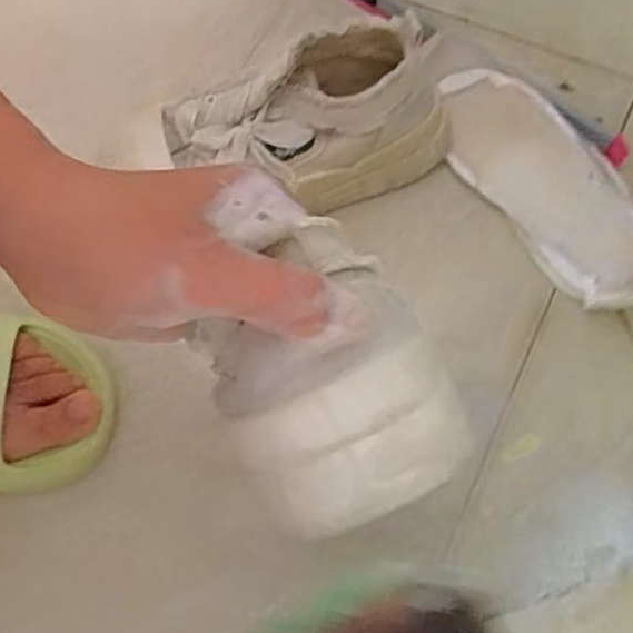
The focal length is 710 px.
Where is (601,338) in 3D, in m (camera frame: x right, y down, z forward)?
(0.193, 0.015, 0.481)

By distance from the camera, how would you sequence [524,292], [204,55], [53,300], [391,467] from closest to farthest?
[391,467], [53,300], [524,292], [204,55]

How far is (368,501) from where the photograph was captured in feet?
0.750

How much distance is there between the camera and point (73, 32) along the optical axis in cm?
62.6

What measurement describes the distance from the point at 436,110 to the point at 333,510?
346mm

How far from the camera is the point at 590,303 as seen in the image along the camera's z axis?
48.7 cm

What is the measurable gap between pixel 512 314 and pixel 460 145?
137 millimetres

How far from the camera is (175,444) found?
0.480 meters

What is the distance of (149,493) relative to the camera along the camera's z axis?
0.473 meters

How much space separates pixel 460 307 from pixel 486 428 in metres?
0.087

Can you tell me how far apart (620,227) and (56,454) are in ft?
1.334

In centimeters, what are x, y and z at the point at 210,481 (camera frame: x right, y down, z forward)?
(-7.0, 10.8, 47.4)

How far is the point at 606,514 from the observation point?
446mm

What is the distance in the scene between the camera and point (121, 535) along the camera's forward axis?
1.521 feet

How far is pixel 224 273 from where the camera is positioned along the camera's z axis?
0.736 ft

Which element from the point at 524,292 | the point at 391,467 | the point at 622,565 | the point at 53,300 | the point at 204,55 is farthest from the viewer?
the point at 204,55

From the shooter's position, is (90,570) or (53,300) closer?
(53,300)

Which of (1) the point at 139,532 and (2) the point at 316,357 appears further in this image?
(1) the point at 139,532

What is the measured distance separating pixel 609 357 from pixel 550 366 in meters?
0.040

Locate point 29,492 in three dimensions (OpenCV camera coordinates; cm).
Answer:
(-18.3, 11.2, 45.9)

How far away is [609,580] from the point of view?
1.415 ft

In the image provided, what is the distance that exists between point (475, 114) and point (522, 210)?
0.084 m

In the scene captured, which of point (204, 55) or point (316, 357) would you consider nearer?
point (316, 357)
